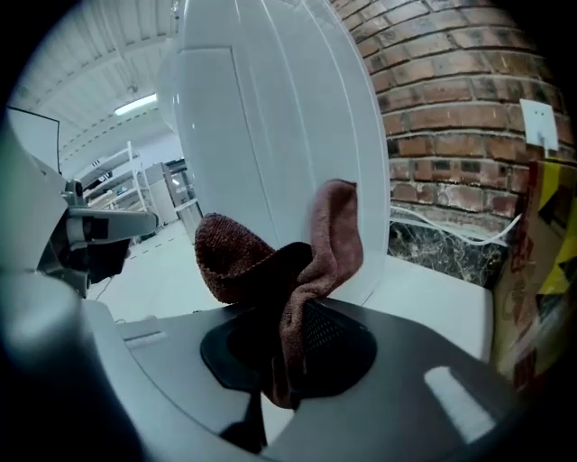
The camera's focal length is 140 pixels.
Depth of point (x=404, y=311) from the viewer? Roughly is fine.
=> around 0.21 m
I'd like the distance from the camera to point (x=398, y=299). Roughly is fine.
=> around 0.24 m
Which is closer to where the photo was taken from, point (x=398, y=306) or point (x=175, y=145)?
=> point (x=398, y=306)
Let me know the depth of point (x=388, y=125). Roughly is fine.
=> around 0.26 m
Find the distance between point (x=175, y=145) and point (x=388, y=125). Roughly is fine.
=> around 4.52 m
